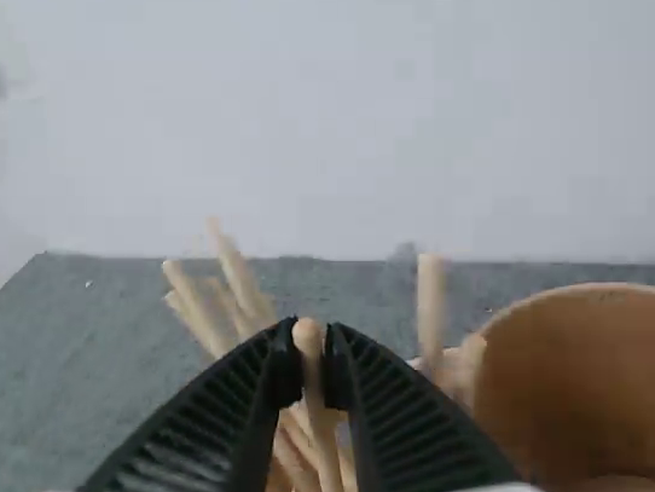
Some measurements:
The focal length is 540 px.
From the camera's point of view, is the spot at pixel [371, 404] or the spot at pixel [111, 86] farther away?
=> The spot at pixel [111, 86].
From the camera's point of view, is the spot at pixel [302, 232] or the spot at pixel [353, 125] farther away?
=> The spot at pixel [302, 232].
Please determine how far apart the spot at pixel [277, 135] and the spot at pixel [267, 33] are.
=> 0.085 meters.
